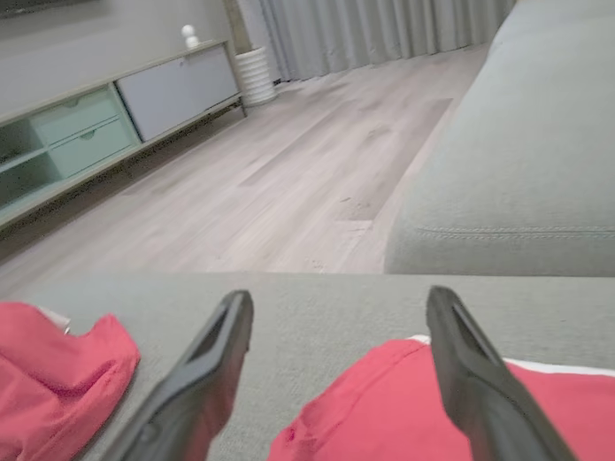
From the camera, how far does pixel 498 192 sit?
1.562ft

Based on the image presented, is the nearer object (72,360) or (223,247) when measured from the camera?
(72,360)

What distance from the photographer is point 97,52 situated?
250.3 cm

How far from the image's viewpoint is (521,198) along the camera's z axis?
1.489 ft

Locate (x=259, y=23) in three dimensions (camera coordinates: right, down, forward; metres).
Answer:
(-0.379, -1.662, 3.690)

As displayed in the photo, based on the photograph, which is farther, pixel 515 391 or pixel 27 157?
pixel 27 157

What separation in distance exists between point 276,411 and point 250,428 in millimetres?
17

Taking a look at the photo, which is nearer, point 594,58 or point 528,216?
point 528,216

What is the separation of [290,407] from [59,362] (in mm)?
182

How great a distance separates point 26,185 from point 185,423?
238.1 centimetres

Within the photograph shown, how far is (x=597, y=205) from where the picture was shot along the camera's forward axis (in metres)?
0.41

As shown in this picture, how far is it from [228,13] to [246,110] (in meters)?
0.63

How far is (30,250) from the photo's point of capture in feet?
6.12

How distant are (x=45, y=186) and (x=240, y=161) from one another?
866 mm

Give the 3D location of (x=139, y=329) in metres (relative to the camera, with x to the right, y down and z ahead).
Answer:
(-0.147, 0.087, 0.384)

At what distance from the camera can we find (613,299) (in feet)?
0.88

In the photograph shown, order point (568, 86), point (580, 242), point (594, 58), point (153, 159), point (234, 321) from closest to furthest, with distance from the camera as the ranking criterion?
point (234, 321)
point (580, 242)
point (568, 86)
point (594, 58)
point (153, 159)

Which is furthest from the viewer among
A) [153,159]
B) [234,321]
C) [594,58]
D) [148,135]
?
[153,159]

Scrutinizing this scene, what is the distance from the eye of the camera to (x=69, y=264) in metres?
1.61

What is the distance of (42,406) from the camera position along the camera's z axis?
27.2cm

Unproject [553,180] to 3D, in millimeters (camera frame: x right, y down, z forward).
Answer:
(262, -53, 455)

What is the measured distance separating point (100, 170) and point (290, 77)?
218.1cm

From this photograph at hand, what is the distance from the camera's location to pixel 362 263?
1.06 metres
